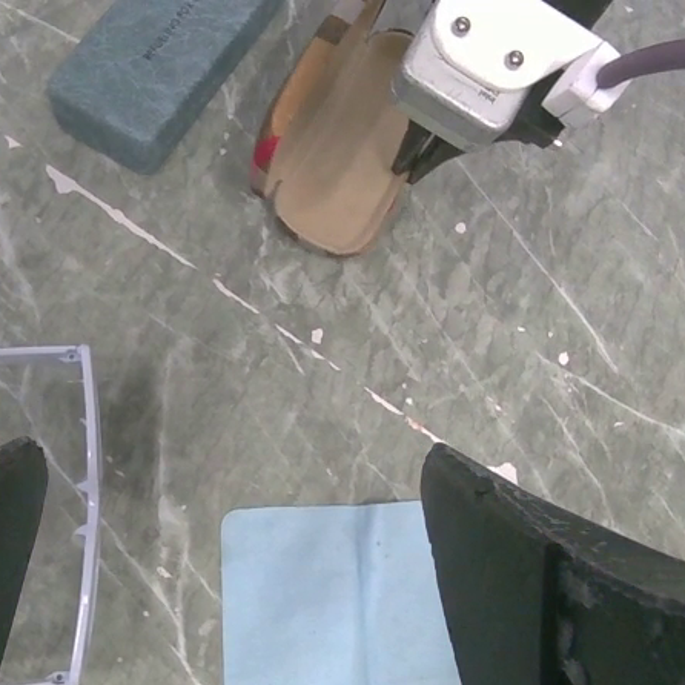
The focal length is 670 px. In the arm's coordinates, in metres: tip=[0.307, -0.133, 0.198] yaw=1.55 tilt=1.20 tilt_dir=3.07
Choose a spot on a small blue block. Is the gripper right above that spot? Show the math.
Small blue block: at (157, 54)
Where the gripper would land: (199, 521)
Error right in the picture ≈ -0.033 m
Error up in the picture ≈ 0.240 m
Picture right, in the arm's axes = (cos(yaw), sin(yaw)) = (cos(1.55), sin(1.55)) = (0.021, 1.000)
Picture up, in the arm's axes = (-sin(yaw), cos(yaw)) = (-1.000, 0.021)
Move = error right · picture right + error up · picture up = -0.033 · (0.021, 1.000) + 0.240 · (-1.000, 0.021) = (-0.241, -0.028) m
Target = tip + move = (0.307, -0.133) + (-0.241, -0.028) = (0.066, -0.161) m
Length of the move = √((-0.241)² + (-0.028)²) = 0.243 m
Lined up (within 0.02 m)? 0.243 ≥ 0.02, so no
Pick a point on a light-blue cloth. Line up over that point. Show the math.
Light-blue cloth: at (338, 656)
Where the gripper would land: (199, 521)
Error right in the picture ≈ 0.069 m
Error up in the picture ≈ -0.062 m
Picture right, in the arm's axes = (cos(yaw), sin(yaw)) = (cos(1.55), sin(1.55)) = (0.021, 1.000)
Picture up, in the arm's axes = (-sin(yaw), cos(yaw)) = (-1.000, 0.021)
Move = error right · picture right + error up · picture up = 0.069 · (0.021, 1.000) + (-0.062) · (-1.000, 0.021) = (0.063, 0.068) m
Target = tip + move = (0.307, -0.133) + (0.063, 0.068) = (0.370, -0.065) m
Length of the move = √(0.063² + 0.068²) = 0.093 m
Lined up before the move (within 0.02 m)? 0.093 ≥ 0.02, so no
